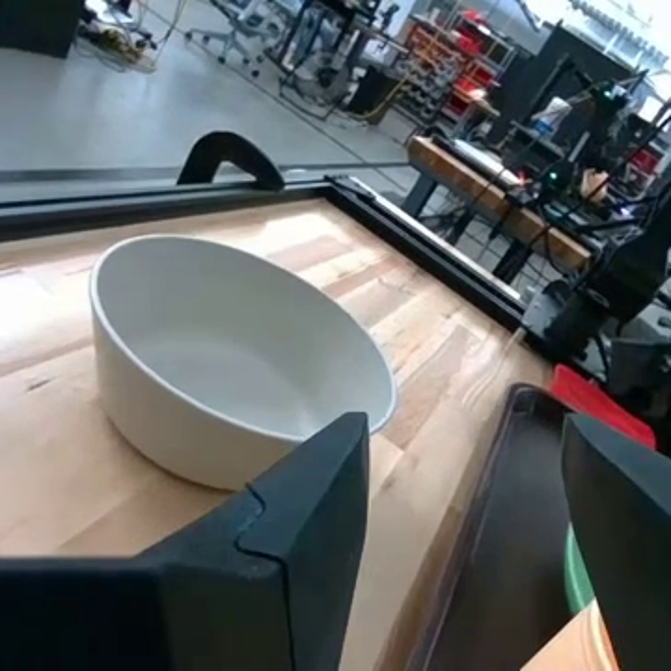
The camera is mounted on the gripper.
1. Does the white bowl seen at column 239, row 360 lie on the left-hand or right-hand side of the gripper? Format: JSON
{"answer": "left"}
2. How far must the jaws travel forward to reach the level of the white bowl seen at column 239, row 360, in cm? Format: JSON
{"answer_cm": 26.8}
